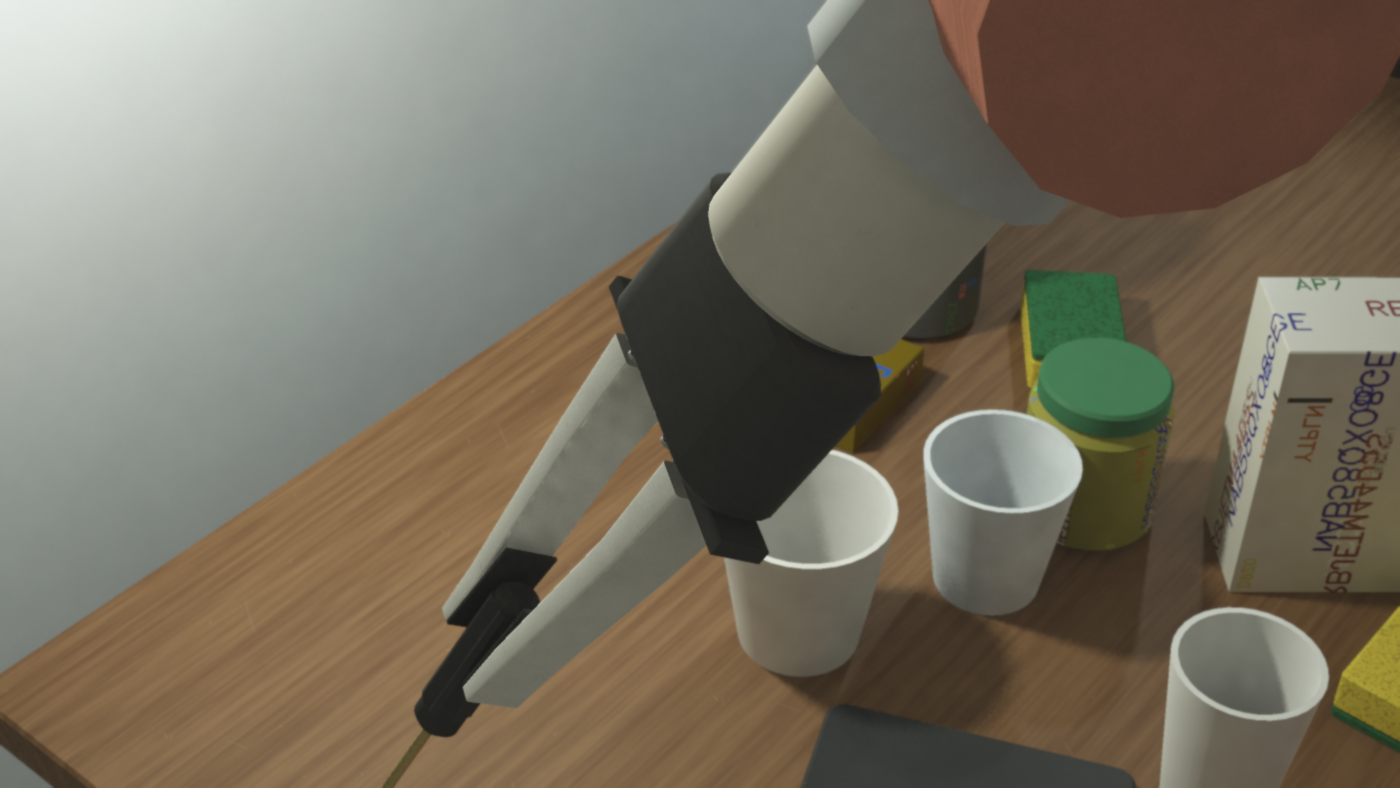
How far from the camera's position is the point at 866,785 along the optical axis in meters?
0.941

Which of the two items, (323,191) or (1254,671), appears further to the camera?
(323,191)

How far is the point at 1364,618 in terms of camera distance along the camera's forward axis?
104.4 cm

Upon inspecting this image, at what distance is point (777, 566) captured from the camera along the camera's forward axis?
94.4 centimetres

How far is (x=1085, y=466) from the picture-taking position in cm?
103.9

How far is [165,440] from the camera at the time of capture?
1232 mm

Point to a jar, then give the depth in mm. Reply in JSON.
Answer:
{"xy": [1108, 435], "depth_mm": 1027}

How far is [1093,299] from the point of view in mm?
1215

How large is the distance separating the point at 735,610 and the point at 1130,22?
0.602 m

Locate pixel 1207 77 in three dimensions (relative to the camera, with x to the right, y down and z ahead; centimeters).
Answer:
(11.5, -7.2, 45.2)

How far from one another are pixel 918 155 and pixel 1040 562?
22.46 inches

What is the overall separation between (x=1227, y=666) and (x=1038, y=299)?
34.9 centimetres

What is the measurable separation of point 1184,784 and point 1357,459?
205 mm

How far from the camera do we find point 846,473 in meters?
1.007

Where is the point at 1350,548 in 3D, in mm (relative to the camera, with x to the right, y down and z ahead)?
(338, 80, 1039)

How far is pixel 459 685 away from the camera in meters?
0.636

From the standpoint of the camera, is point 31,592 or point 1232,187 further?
point 31,592

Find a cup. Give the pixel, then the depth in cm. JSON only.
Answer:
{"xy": [998, 474], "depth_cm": 105.9}

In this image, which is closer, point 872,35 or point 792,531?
point 872,35
